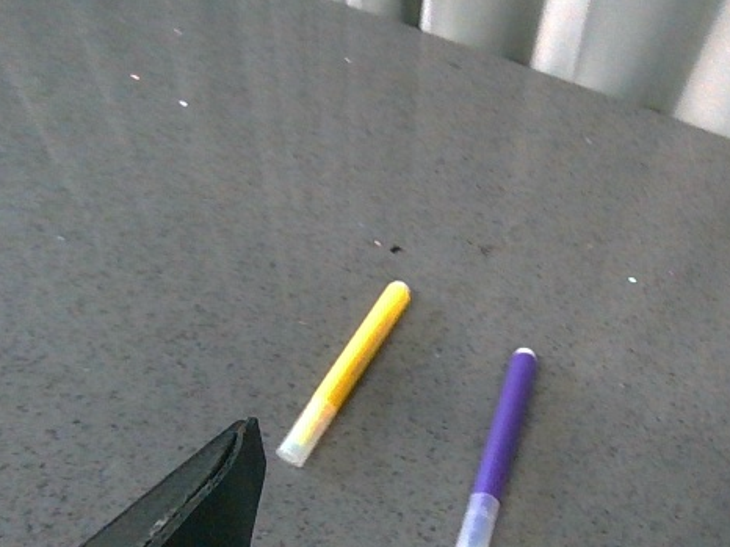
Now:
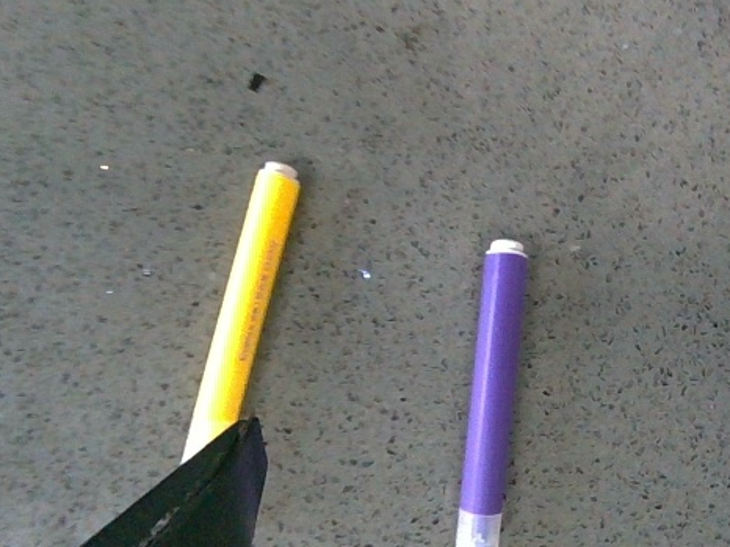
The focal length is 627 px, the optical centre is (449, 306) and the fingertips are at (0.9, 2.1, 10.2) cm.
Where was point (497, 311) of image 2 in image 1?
[515, 381]
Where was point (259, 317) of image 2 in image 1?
[367, 357]
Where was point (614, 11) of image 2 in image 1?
[598, 263]
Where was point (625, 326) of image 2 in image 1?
[590, 417]
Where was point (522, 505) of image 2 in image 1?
[511, 510]
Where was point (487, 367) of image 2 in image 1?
[505, 407]
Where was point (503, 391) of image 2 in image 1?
[512, 426]
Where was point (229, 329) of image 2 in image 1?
[347, 359]
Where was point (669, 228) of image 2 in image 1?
[621, 371]
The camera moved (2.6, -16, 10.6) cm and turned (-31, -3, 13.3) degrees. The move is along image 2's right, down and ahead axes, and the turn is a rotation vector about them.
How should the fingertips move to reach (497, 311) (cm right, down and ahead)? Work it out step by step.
In image 1: (515, 381)
Lens distortion: small
Corrected for the turn = (515, 381) rotated by (31, 3, -13.3) degrees = (531, 3)
Parallax in y = 3 - 311 = -308 px
Pixels from centre = 3 - 306 = -303 px
Depth = (focal length × move down - pixels from centre × move ahead) / parallax = (627 × (-16) - (-303) × 10.6) / (-308) = (-10032 - (-3211.8)) / (-308) = -6820.2 / (-308) = 22.1 cm
Right of the camera = (x - centre x) × depth / focal length = (497 - 449) × 22.1 / 627 = 1.7 cm
Down from the camera = (y - centre y) × depth / focal length = (311 - 306) × 22.1 / 627 = 0.2 cm
Offset = (right, down, depth) - fingertips = (1.7, 0.2, 22.1) - (0.9, 2.1, 10.2) = (0.8, -1.9, 11.9) cm
Between the fingers? no
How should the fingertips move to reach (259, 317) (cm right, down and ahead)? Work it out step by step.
In image 1: (367, 357)
Lens distortion: small
Corrected for the turn = (367, 357) rotated by (31, 3, -13.3) degrees = (367, 16)
Parallax in y = 16 - 317 = -301 px
Pixels from centre = 16 - 306 = -290 px
Depth = (focal length × move down - pixels from centre × move ahead) / parallax = (627 × (-16) - (-290) × 10.6) / (-301) = (-10032 - (-3074)) / (-301) = -6958 / (-301) = 23.1 cm
Right of the camera = (x - centre x) × depth / focal length = (259 - 449) × 23.1 / 627 = -7.0 cm
Down from the camera = (y - centre y) × depth / focal length = (317 - 306) × 23.1 / 627 = 0.4 cm
Offset = (right, down, depth) - fingertips = (-7.0, 0.4, 23.1) - (0.9, 2.1, 10.2) = (-7.9, -1.7, 12.9) cm
Between the fingers? no
